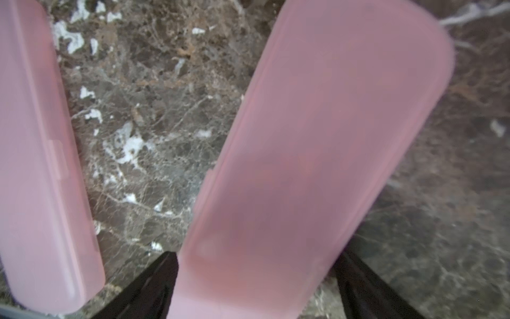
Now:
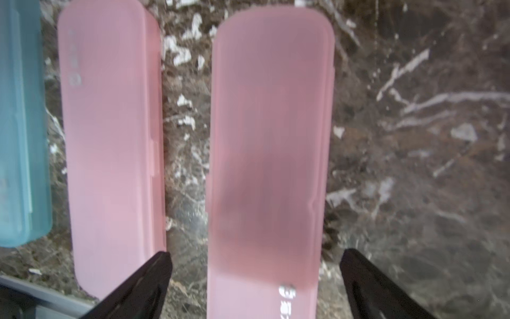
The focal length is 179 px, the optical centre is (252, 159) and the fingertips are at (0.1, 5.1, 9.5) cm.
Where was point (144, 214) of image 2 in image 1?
[59, 221]
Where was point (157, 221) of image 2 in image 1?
[80, 226]
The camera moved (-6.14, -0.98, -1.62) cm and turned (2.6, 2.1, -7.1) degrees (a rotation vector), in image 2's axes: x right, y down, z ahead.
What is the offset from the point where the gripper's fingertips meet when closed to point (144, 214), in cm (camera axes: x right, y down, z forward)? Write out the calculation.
Match in image 1: (59, 221)
Lens distortion: small
Without the rotation = (59, 221) rotated by (-2.6, -2.1, 7.1) degrees = (34, 207)
Disparity in x = 34 − 144 = -110 px
Pixels from centre = 34 − 252 = -218 px
Depth = (focal length × move right − pixels from centre × move ahead) ÷ disparity = (179 × (-6.14) − (-218) × (-1.62)) ÷ (-110) = (-1099.06 − 353.16) ÷ (-110) = -1452.22 ÷ (-110) = 13.2 cm
Right of the camera ≈ -8.0 cm
Down from the camera ≈ 3.8 cm
From the fingertips = (right, down, depth) − fingertips = (-8.0, 3.8, 13.2) − (0.1, 5.1, 9.5) = (-8.1, -1.3, 3.7) cm
Between the fingers? no
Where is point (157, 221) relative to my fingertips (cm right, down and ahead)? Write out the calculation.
Match in image 1: (80, 226)
Lens distortion: small
Without the rotation = (80, 226) rotated by (-2.6, -2.1, 7.1) degrees = (56, 215)
Disparity in x = 56 − 157 = -101 px
Pixels from centre = 56 − 252 = -196 px
Depth = (focal length × move right − pixels from centre × move ahead) ÷ disparity = (179 × (-6.14) − (-196) × (-1.62)) ÷ (-101) = (-1099.06 − 317.52) ÷ (-101) = -1416.58 ÷ (-101) = 14.0 cm
Right of the camera ≈ -7.4 cm
Down from the camera ≈ 4.5 cm
From the fingertips = (right, down, depth) − fingertips = (-7.4, 4.5, 14.0) − (0.1, 5.1, 9.5) = (-7.5, -0.6, 4.5) cm
Between the fingers? no
